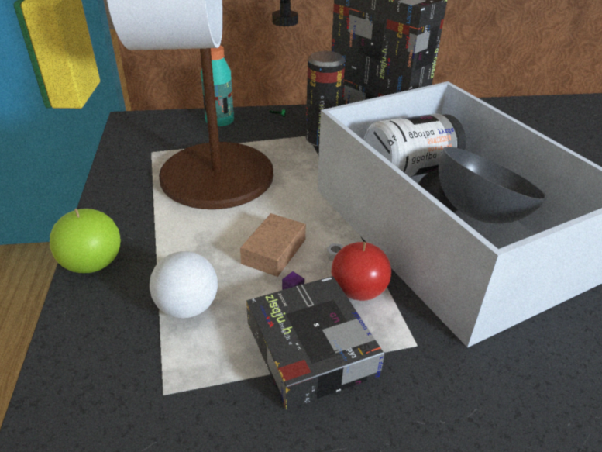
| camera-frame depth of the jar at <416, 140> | 624mm |
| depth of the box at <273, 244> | 592mm |
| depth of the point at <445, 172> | 572mm |
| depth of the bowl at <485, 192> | 540mm |
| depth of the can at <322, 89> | 752mm |
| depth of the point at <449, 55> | 1150mm |
